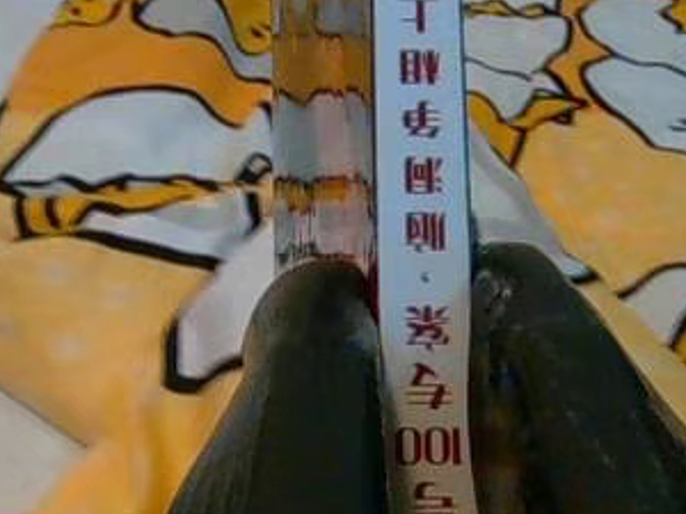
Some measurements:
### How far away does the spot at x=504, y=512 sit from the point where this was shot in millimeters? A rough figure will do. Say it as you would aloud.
seventy-four millimetres

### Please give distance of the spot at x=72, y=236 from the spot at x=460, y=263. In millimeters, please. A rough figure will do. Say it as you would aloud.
two hundred eighty-six millimetres

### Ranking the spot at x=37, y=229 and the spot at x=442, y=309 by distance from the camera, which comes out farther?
the spot at x=37, y=229

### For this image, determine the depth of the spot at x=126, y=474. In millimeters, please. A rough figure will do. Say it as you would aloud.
two hundred sixty-three millimetres

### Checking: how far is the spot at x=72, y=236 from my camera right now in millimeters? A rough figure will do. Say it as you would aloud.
three hundred forty-eight millimetres

